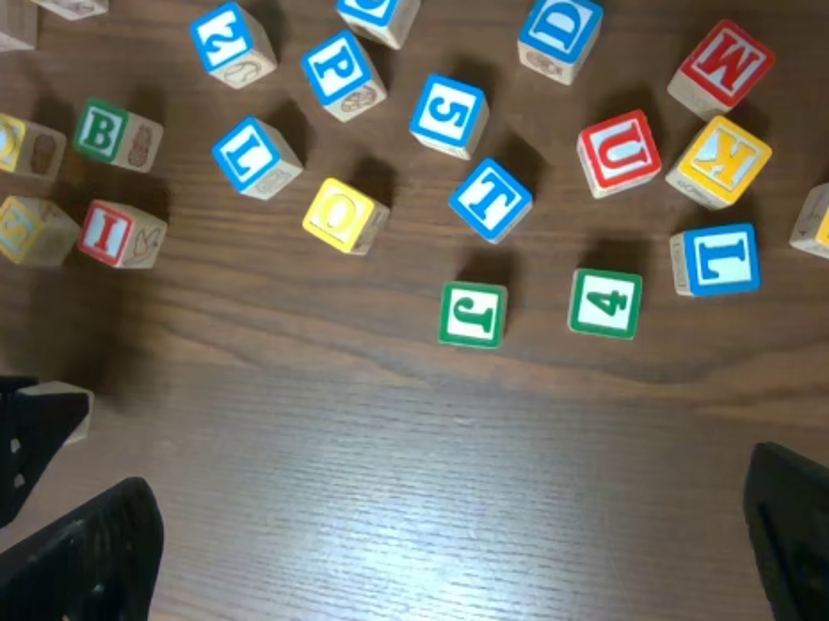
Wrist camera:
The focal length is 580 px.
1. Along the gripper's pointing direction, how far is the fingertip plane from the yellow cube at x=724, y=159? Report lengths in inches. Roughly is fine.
8 in
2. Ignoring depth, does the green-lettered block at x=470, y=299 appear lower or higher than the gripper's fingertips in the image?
higher
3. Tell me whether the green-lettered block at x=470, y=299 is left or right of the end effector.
right
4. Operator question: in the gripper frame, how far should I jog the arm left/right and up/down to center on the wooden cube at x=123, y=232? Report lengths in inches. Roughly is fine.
left: 7 in; down: 1 in
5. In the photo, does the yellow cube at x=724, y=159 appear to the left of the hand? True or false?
false
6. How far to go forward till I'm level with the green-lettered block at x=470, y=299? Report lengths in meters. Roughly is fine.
0.19 m
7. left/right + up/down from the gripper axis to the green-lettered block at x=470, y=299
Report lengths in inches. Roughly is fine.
right: 1 in; down: 2 in
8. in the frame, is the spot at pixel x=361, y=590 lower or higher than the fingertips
lower
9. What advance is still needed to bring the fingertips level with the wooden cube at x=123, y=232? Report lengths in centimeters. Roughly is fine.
23 cm
